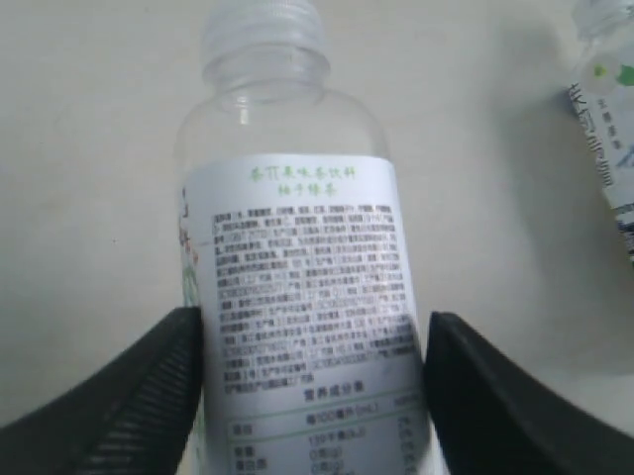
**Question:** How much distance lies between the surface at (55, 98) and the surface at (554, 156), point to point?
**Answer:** About 26.6 cm.

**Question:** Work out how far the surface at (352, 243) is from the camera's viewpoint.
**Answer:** About 11.5 cm.

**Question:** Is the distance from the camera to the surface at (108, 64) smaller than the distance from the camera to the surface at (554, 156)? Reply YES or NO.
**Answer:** YES.

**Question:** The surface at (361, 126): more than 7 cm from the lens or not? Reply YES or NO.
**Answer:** YES.

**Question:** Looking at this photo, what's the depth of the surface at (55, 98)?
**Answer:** About 23.5 cm.

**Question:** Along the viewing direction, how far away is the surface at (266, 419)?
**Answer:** About 10.1 cm.

